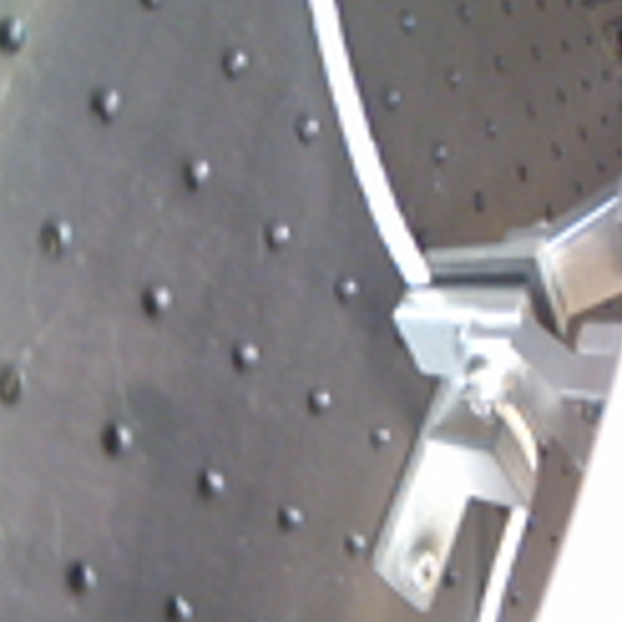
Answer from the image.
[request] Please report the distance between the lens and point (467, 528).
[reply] 17.9 centimeters
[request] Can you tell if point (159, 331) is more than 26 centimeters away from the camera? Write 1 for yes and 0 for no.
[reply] 0
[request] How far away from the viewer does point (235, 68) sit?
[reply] 12.7 centimeters
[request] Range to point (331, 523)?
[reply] 14.3 centimeters
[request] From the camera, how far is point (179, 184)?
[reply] 11.9 centimeters
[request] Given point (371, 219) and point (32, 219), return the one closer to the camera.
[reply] point (32, 219)
